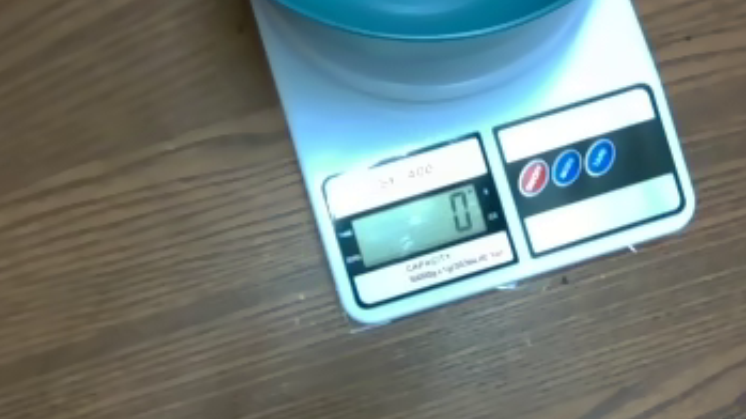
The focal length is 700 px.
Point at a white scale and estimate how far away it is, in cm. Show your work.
Pixel: (490, 154)
Edges: (300, 161), (653, 59)
Span in pixels = √((653 - 300)² + (161 - 59)²) = 367 px
Physical span ≈ 15.1 cm
Distance = focal length · physical span / span in pixels = 700 · 15.1 / 367 = 28.8 cm
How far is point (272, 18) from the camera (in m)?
0.28
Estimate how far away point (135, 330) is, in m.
0.30
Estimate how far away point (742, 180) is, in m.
0.30
